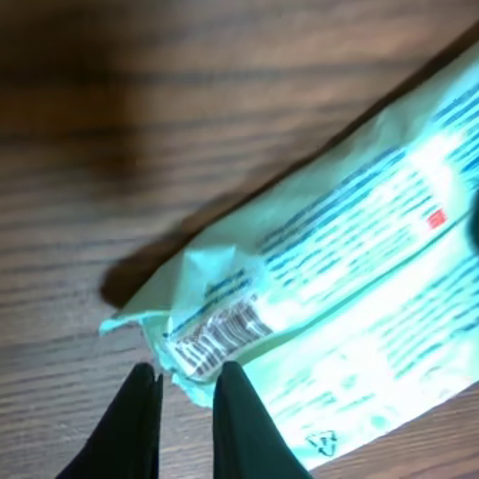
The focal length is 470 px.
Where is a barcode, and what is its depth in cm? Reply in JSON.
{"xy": [233, 328], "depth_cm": 11.7}
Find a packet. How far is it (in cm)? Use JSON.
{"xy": [335, 288], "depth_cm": 11.4}
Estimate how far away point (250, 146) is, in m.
0.12
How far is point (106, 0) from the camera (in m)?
0.10
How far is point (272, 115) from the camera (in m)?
0.11
